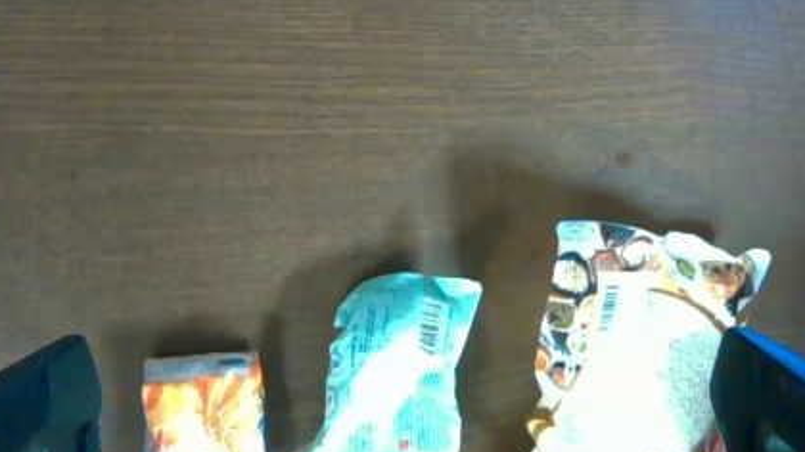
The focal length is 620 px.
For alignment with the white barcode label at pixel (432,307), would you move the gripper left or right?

The answer is right.

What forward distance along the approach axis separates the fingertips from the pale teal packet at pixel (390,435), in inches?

5.1 in ahead.

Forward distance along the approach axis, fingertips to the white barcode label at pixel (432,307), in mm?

It's 157 mm.

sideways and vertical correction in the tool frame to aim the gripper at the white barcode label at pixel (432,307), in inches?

It's 0.4 in right and 4.8 in down in the gripper's frame.

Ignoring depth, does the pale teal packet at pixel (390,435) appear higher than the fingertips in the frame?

No.

